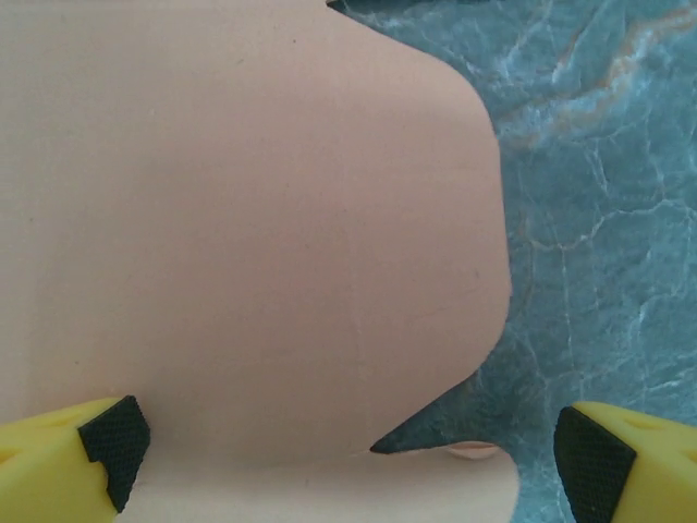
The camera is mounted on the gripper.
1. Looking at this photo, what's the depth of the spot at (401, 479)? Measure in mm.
101 millimeters
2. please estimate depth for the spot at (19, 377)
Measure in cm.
9.2 centimeters
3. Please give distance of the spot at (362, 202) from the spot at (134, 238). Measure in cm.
5.2 centimeters
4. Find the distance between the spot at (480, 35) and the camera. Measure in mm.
102 millimeters
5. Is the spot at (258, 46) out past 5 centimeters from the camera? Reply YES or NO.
YES
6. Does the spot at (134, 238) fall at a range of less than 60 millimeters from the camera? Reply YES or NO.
NO
